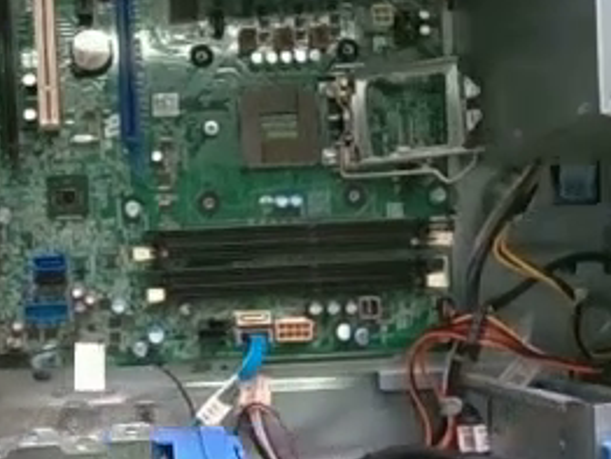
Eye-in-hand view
> Checking: how far is the surface at (572, 85) from my camera right now? Reply in plain English.
About 0.386 m from the camera.
> From where this photo was taken, how far away is the surface at (490, 178)? Reply in plain English.
Looks like 0.523 m.
> Determine the distance from the surface at (166, 66) to the surface at (31, 322). Reply in plain English.
They're about 0.151 m apart.
> the camera and the surface at (31, 322) more than 0.3 m apart? (yes/no)
yes
> I'd like to know the distance between the surface at (490, 178) and the surface at (110, 26). Reply in plain English.
0.217 m or so.
> How far does the camera sit from the surface at (525, 329)? Reply in plain English.
The surface at (525, 329) sits about 0.514 m away.
> Calculate the distance from the surface at (525, 329) to the surface at (313, 336). Reply in plain English.
Looks like 0.115 m.
